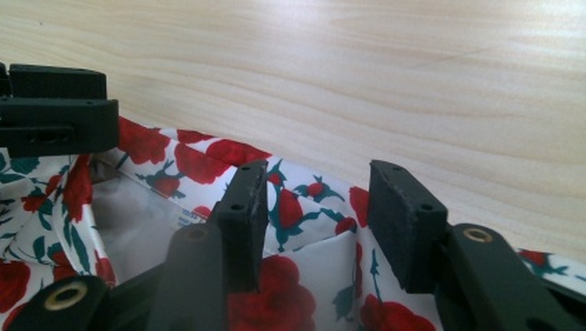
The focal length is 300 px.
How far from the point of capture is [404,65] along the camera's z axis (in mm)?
167

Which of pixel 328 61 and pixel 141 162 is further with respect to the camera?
pixel 328 61

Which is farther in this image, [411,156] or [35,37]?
[35,37]

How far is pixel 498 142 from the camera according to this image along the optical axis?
0.136 metres

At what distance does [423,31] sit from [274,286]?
16.5cm

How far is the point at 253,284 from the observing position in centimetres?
7.6

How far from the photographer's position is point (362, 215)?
0.308 feet

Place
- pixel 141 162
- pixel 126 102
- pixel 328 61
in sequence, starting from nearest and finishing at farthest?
1. pixel 141 162
2. pixel 328 61
3. pixel 126 102

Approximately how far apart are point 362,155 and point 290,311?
0.089m

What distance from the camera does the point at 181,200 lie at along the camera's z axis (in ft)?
0.437

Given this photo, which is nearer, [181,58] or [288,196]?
[288,196]

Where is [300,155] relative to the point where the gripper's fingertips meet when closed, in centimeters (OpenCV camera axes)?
(-0.5, -1.2, 4.6)

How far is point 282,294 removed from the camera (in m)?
0.082

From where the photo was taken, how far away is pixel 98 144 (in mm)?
133

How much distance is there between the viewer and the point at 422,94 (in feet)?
0.512

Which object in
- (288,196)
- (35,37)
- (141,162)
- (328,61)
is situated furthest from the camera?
(35,37)

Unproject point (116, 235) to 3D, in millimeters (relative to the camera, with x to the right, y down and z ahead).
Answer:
(-77, 31, 131)

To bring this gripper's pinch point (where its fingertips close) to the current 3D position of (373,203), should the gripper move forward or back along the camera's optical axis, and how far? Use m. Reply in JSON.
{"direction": "back", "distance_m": 0.023}

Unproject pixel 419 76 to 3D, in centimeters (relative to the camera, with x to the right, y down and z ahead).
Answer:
(6.8, -4.8, 16.1)

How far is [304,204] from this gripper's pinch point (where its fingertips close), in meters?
0.010

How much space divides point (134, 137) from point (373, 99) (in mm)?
130

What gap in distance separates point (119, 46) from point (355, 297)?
0.856 ft

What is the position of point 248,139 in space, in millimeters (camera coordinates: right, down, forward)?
(-25, -14, 171)

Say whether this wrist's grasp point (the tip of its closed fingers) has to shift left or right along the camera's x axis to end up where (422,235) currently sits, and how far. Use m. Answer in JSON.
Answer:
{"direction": "right", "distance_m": 0.021}

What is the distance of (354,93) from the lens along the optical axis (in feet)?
0.547

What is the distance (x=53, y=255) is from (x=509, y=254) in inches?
7.30

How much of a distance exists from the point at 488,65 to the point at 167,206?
0.570ft
